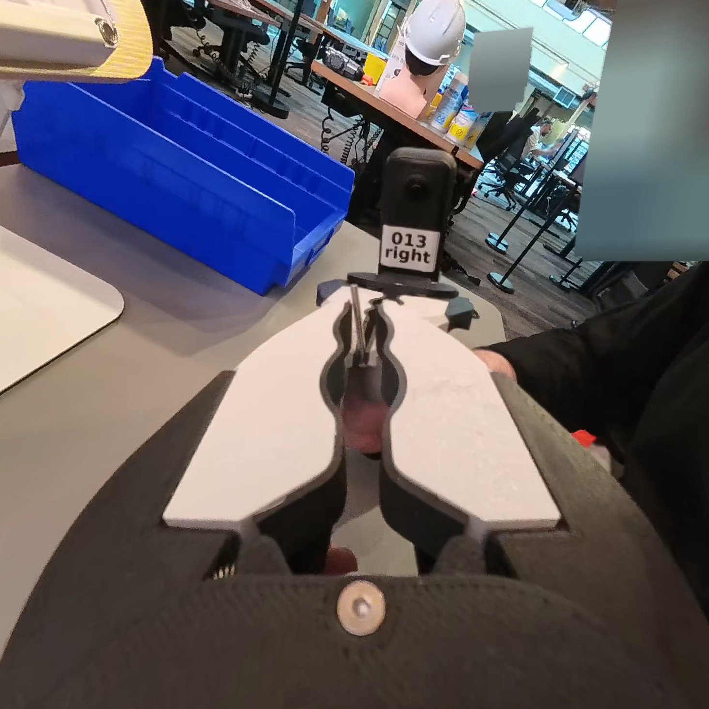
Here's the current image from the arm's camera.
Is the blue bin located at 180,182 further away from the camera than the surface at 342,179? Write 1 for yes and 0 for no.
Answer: 0
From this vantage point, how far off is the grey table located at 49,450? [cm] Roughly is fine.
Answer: 22 centimetres
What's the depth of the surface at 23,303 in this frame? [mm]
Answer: 270 millimetres
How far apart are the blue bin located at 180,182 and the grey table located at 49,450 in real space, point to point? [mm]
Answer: 236 millimetres
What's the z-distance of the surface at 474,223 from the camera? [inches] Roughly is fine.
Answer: 160 inches
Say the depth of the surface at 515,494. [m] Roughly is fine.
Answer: 0.07 metres
